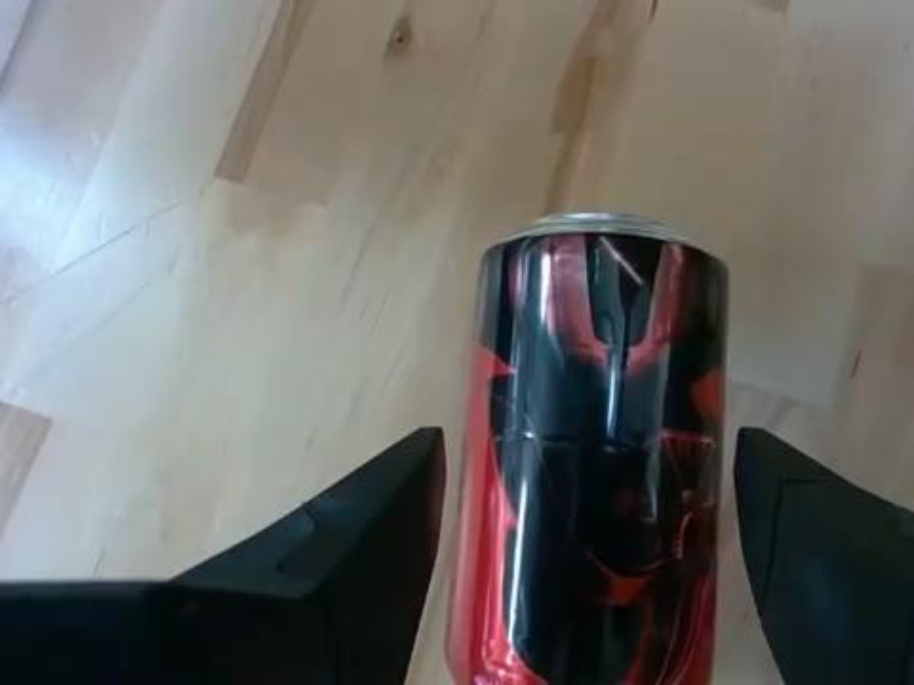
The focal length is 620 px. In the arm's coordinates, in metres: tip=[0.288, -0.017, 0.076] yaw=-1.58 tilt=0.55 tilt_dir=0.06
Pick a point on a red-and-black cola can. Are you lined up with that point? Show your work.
Red-and-black cola can: pixel (600, 493)
Spot straight below the gripper: (580, 455)
Offset right in the image ~ 0.003 m
Offset up in the image ~ -0.007 m
Image right, in the arm's axes = (cos(yaw), sin(yaw)) = (cos(-1.58), sin(-1.58)) = (-0.009, -1.000)
Image up, in the arm's axes = (-sin(yaw), cos(yaw)) = (1.000, -0.009)
Move = offset right * image right + offset up * image up = 0.003 * (-0.009, -1.000) + (-0.007) * (1.000, -0.009) = (-0.007, -0.003) m
New position = tip + move = (0.288, -0.017) + (-0.007, -0.003) = (0.281, -0.020) m
Distance to move = sqrt((-0.007)**2 + (-0.003)**2) = 0.008 m
Lined up (within 0.02 m)? 0.008 < 0.02, so yes
